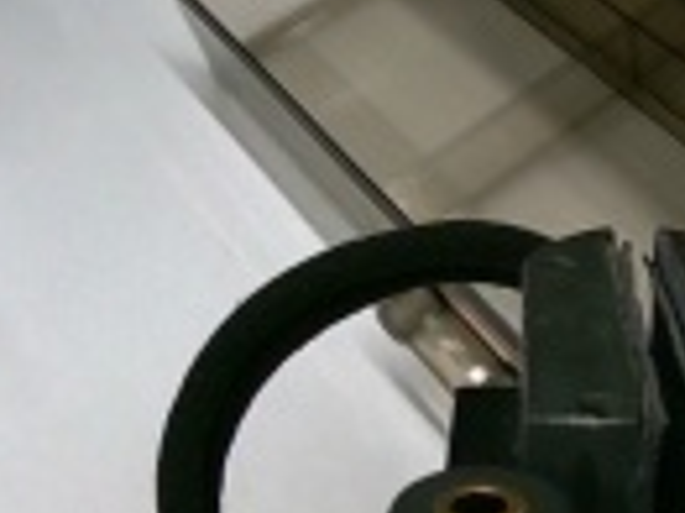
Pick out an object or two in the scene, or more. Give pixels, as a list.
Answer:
- black ring [295,410]

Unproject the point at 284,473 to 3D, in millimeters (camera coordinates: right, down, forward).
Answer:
(-9, 39, 208)

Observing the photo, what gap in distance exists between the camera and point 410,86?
0.851ft

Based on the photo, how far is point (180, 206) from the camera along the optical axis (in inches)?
10.07

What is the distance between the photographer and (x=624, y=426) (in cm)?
7.2

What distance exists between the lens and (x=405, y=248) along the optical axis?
0.104 m

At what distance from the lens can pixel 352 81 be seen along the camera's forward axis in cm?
26.5

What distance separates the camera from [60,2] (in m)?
0.314

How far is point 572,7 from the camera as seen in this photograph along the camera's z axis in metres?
0.244

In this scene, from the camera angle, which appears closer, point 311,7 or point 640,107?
point 640,107

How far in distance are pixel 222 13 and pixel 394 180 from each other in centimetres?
5.9

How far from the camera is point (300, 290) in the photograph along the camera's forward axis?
10.1 cm

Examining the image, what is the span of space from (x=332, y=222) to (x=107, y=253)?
0.049 meters

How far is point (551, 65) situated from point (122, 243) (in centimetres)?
10.1

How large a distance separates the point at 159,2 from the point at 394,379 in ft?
0.454

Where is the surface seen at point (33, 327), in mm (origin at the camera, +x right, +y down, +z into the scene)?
(-61, 14, 245)

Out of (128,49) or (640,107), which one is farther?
(128,49)
